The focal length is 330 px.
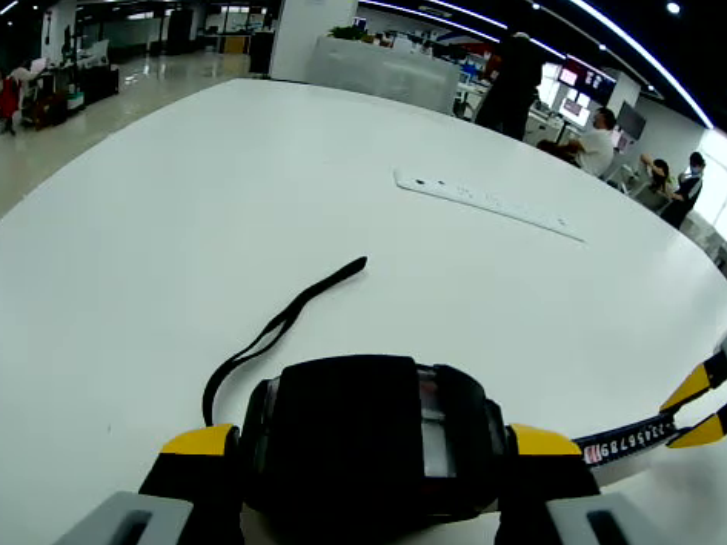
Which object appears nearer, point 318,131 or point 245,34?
point 318,131

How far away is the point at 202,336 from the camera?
171 mm

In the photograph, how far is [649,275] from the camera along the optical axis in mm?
405

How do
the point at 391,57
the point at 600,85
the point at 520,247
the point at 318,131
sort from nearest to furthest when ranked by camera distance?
the point at 520,247, the point at 318,131, the point at 391,57, the point at 600,85

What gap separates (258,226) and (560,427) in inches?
10.77

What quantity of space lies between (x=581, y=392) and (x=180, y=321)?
28.3cm

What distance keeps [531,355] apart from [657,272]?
490 millimetres

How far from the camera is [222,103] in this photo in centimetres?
55.9

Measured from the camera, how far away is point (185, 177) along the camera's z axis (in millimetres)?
304

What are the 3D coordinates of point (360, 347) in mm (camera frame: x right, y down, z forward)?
(-2, 45, 191)

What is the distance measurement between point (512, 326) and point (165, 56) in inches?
268.26

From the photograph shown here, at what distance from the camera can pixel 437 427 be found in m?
0.08

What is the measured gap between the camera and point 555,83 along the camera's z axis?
13.214 ft

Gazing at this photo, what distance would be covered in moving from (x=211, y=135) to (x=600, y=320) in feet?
1.78

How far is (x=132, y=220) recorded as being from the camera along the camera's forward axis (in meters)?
0.23

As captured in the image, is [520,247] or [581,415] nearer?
[581,415]

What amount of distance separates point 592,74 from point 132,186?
6447mm

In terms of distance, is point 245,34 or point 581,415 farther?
point 245,34

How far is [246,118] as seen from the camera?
19.33 inches

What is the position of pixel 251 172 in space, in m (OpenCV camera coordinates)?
(-0.124, -0.111, 0.334)

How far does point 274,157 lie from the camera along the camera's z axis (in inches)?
14.77

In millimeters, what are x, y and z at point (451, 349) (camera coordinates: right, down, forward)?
(57, 50, 204)

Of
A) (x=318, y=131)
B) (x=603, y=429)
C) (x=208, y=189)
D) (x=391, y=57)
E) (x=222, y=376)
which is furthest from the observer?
(x=391, y=57)
